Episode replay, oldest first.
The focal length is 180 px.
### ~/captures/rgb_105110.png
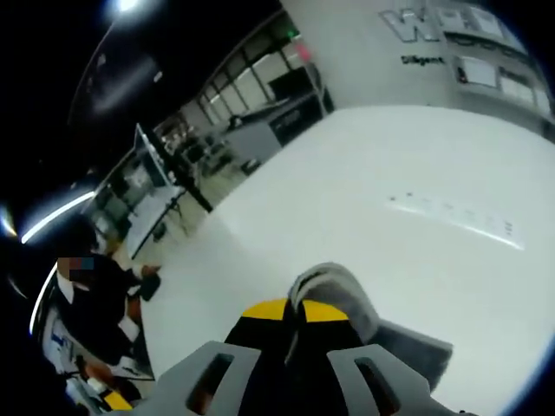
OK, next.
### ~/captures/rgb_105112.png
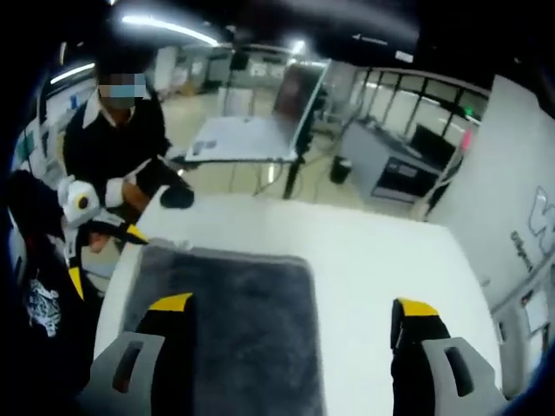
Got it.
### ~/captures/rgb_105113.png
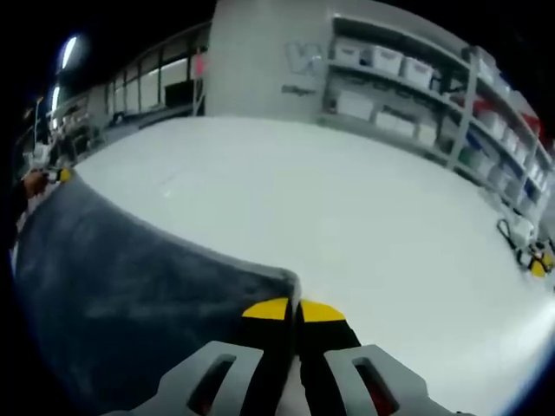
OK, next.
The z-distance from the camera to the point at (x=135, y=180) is 226 mm.
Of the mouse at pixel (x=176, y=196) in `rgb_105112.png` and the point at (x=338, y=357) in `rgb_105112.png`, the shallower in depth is the point at (x=338, y=357) in `rgb_105112.png`.
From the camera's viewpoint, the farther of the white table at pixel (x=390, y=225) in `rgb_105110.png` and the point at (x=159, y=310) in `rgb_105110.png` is the point at (x=159, y=310) in `rgb_105110.png`.
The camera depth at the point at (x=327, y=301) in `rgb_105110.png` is 122 mm.
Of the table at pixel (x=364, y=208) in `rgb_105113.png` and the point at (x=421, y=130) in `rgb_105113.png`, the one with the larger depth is the point at (x=421, y=130) in `rgb_105113.png`.
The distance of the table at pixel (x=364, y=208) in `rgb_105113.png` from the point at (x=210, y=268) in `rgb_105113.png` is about 187 mm.
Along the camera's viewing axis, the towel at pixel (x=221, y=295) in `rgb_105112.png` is 271 mm out.
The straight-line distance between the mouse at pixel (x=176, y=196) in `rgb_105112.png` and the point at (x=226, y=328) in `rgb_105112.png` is 334 mm.
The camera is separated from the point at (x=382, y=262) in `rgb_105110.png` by 211 mm.
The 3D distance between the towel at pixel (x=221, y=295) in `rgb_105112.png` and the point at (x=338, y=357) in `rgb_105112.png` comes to 224 mm.
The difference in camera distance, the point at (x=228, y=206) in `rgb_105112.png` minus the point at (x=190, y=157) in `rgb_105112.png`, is 84 mm.
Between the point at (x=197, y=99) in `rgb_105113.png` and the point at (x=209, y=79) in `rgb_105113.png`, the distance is 397 mm.
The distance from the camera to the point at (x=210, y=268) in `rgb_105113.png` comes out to 130 mm.
